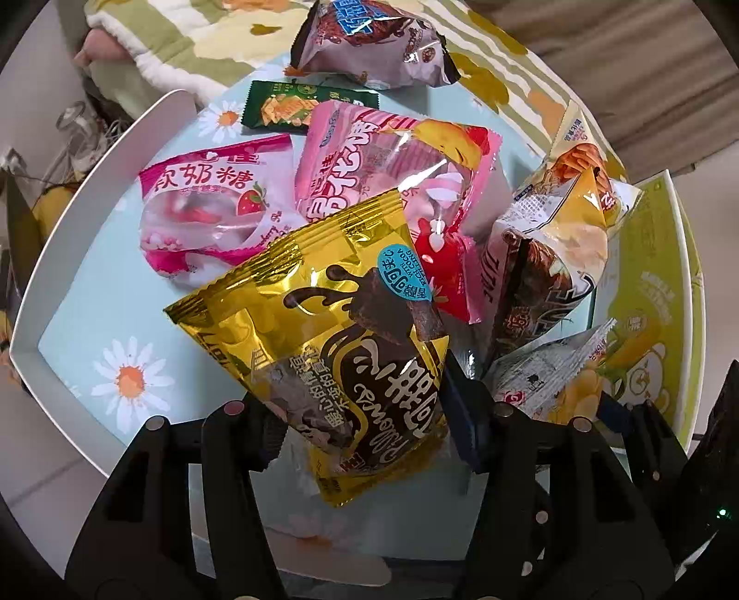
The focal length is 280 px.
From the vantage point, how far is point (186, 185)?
0.105m

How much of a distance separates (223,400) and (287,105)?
0.189 metres

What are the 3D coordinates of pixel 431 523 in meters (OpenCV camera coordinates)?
(0.045, 0.174, 0.146)

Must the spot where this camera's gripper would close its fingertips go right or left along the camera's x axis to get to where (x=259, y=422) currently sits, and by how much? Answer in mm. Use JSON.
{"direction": "left", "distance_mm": 33}

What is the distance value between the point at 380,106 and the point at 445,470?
275mm

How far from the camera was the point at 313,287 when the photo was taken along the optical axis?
0.251 ft

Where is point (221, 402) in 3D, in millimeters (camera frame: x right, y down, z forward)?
(-79, 65, 128)

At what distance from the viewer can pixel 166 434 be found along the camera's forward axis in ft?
0.189

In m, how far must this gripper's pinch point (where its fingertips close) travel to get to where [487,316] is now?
0.064

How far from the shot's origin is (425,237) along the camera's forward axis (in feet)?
0.370

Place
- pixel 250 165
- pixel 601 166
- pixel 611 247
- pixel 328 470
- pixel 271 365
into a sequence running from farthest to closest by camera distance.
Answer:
pixel 611 247 > pixel 601 166 > pixel 250 165 > pixel 328 470 > pixel 271 365

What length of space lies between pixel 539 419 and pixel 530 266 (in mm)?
83

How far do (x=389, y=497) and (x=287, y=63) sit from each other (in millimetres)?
332

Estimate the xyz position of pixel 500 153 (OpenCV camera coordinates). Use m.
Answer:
(0.127, -0.126, 0.235)

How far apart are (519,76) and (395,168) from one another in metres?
0.924

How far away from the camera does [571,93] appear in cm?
71.8

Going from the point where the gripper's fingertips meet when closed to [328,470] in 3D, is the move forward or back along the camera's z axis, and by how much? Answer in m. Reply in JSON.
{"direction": "back", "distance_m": 0.032}

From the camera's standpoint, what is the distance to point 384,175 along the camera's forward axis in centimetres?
11.2

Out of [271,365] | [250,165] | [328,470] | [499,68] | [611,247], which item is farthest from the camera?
[499,68]

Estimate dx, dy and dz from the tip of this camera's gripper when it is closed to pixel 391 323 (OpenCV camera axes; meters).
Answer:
(0.007, -0.022, -0.047)

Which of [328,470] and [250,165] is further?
[250,165]

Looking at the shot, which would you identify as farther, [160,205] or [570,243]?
[570,243]

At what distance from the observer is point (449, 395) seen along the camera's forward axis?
89 millimetres

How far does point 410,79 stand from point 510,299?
17.8 centimetres

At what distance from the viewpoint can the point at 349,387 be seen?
78mm

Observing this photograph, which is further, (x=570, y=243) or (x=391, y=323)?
(x=570, y=243)

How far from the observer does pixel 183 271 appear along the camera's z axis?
0.357 ft
